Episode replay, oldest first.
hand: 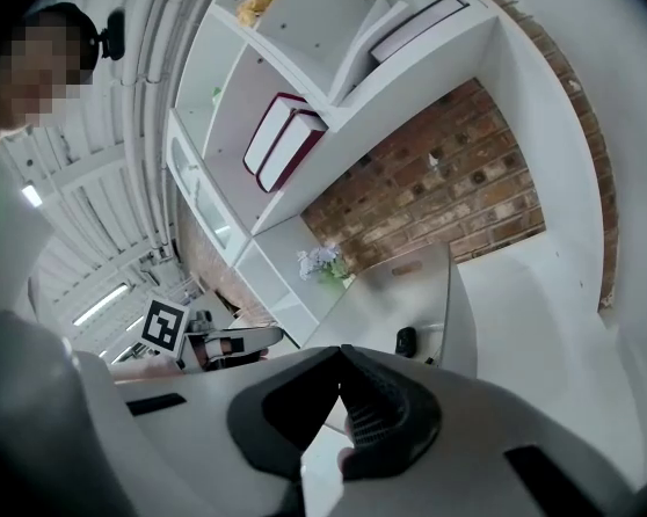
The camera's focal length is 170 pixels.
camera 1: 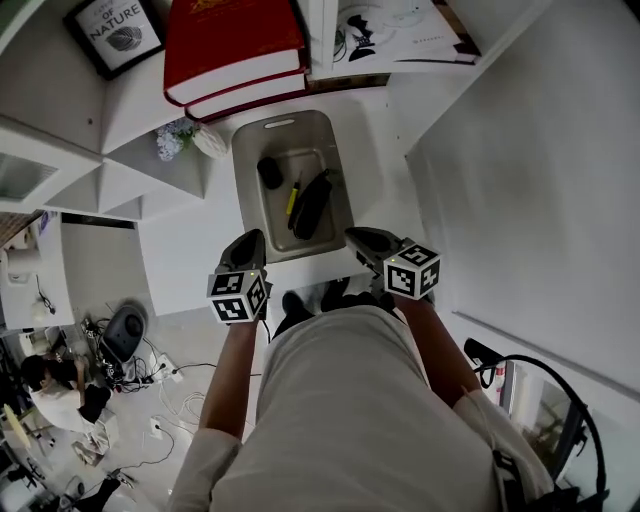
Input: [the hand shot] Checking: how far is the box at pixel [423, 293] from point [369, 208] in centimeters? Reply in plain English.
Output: The actual distance between the box at pixel [423, 293] and point [369, 208] is close to 34.3 cm.
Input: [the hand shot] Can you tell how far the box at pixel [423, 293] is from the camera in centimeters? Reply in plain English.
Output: The z-distance from the camera to the box at pixel [423, 293] is 39.8 cm.
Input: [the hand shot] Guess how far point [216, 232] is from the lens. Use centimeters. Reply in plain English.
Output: From where the picture was taken, point [216, 232] is about 67.0 cm away.
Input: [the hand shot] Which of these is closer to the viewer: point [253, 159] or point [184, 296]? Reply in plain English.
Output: When point [253, 159] and point [184, 296] are compared by distance to the camera, the closer is point [253, 159].
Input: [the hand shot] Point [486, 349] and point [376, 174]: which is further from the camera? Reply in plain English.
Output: Comparing point [486, 349] with point [376, 174], the object at greater depth is point [376, 174].
